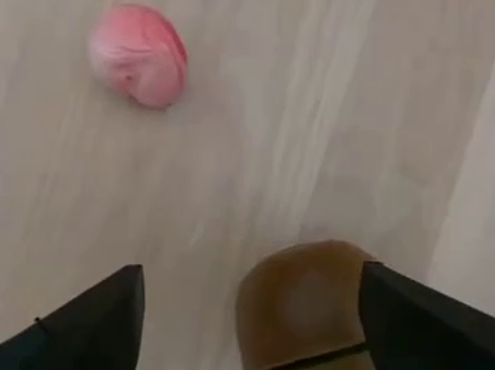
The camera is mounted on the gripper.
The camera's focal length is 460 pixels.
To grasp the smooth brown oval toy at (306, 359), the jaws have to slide right.
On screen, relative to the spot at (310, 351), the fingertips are higher.
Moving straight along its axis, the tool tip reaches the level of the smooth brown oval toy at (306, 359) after 5 mm.
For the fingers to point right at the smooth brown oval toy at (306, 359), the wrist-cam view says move down.
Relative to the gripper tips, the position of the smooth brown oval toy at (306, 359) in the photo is lower.
